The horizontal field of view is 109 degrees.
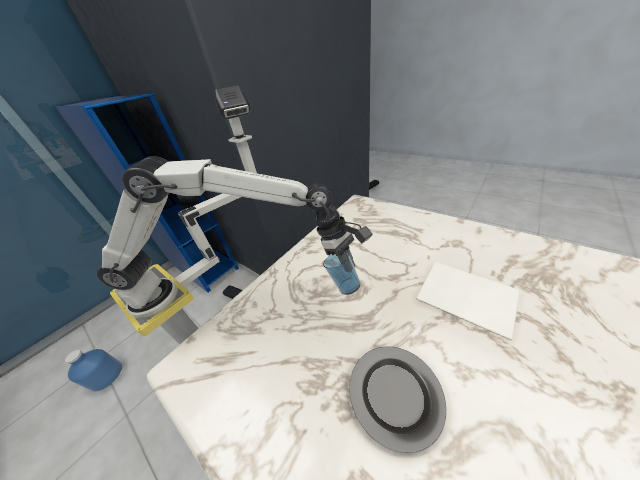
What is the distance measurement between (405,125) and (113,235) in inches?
167.10

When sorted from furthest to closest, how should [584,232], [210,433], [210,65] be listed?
[584,232] → [210,65] → [210,433]

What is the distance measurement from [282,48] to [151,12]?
606 mm

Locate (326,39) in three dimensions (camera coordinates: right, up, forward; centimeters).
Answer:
(4.3, 131.4, 150.8)

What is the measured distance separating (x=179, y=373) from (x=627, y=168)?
15.017ft

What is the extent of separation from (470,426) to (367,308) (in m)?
0.359

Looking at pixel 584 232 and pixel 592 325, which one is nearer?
pixel 592 325

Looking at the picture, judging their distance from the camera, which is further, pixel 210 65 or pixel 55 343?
pixel 55 343

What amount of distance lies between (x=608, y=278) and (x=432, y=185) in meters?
2.583

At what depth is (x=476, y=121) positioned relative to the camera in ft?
10.601

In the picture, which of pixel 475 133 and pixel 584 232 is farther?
pixel 475 133

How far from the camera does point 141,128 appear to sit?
1.903 metres

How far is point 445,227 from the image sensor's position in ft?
3.390

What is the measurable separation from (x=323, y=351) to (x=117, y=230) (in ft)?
1.950

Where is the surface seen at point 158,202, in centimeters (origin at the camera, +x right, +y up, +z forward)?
(-35.5, 8.2, 50.5)

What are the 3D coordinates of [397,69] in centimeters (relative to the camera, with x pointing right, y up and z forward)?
(116.1, 255.5, 344.9)

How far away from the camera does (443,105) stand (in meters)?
3.356

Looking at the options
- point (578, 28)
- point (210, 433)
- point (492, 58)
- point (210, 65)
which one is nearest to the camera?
point (210, 433)

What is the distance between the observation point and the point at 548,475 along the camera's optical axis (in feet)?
1.429

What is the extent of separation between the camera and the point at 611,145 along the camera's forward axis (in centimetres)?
262.4

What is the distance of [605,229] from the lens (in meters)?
2.094

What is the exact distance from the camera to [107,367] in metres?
1.523

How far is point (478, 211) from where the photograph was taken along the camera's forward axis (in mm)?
2534
